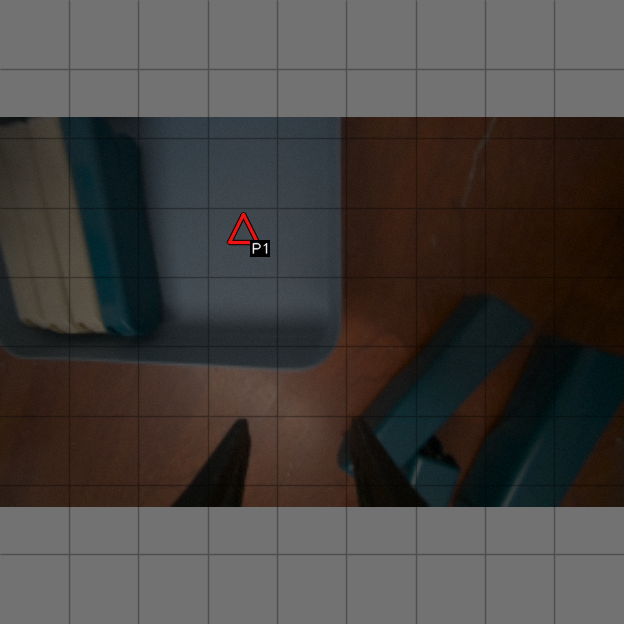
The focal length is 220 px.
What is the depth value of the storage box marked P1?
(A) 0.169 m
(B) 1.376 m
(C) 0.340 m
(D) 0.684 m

(A) 0.169 m

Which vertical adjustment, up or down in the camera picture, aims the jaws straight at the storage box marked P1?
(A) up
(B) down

(A) up

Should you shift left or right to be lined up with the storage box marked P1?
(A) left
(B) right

(A) left

